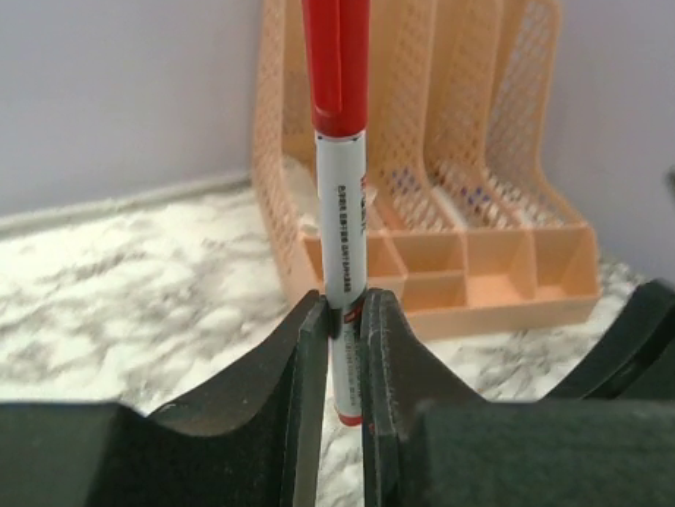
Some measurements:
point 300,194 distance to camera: 69.1 cm
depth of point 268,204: 65.0 cm
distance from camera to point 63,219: 62.6 cm
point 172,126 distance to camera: 66.6 cm
